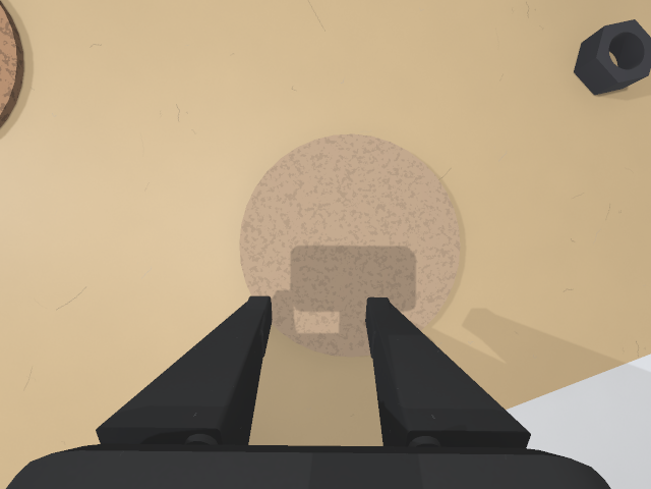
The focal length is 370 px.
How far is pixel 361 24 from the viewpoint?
0.549ft

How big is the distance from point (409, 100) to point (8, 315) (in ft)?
0.642

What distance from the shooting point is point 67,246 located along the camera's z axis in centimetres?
15.6

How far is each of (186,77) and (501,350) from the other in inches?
7.36

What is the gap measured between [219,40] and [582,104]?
17.0 cm

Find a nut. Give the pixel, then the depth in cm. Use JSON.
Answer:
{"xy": [625, 52], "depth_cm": 17.1}

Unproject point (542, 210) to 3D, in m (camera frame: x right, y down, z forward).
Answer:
(0.101, -0.016, 0.173)

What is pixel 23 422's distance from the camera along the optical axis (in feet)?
0.505

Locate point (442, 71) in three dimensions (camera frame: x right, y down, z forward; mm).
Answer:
(54, -79, 170)

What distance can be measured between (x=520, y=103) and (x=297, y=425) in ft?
0.585

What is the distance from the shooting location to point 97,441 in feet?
0.512

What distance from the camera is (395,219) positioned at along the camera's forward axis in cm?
16.3

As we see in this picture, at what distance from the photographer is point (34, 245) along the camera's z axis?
0.155m

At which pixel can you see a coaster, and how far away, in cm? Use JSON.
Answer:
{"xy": [348, 240], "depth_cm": 16.1}

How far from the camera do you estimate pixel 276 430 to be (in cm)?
16.2

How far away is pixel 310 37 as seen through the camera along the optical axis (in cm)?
16.5
